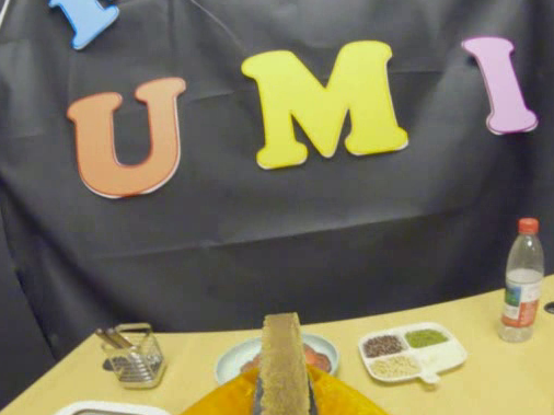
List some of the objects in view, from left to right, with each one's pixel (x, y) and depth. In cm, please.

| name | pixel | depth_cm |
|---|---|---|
| orange letter | [99, 166] | 75.6 |
| blue plate | [229, 365] | 53.5 |
| yellow letter | [357, 85] | 76.9 |
| white divided tray | [425, 364] | 46.4 |
| pink letter | [509, 113] | 74.6 |
| plastic bottle | [524, 269] | 45.1 |

